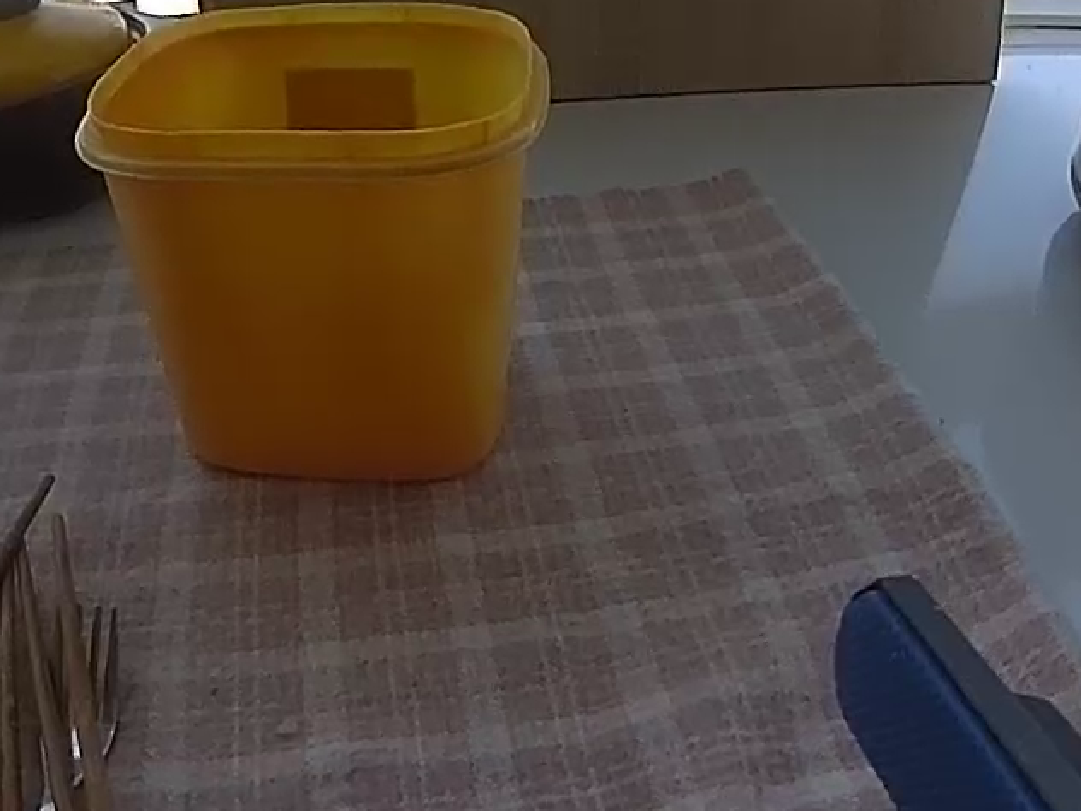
Operator: Estimate how far the tabletop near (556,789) lies from the fork near (100,668) in the physical scene. (in centimetres)
Robot: Approximately 14.6 centimetres.
Operator: length the yellow bin please
(in centimetres)
Robot: Approximately 17.7 centimetres.
Operator: teleop here, will the yellow bin fit between the pads at 28 centimetres open?
Robot: Yes.
Operator: Distance of the fork from the lens, in centimetres?
Robot: Approximately 30.7 centimetres.
Operator: depth of the tabletop
(in centimetres)
Robot: Approximately 26.6 centimetres.
